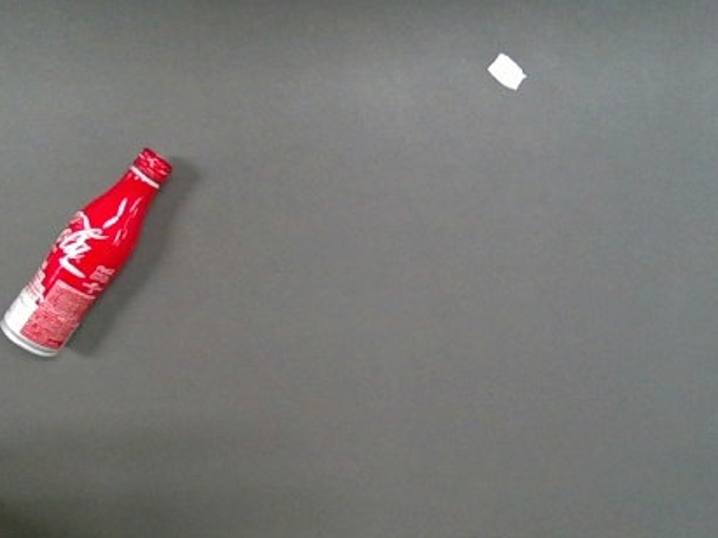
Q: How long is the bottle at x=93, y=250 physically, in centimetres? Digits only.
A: 18.8
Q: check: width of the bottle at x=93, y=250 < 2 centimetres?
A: No.
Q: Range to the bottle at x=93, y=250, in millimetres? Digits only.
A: 519
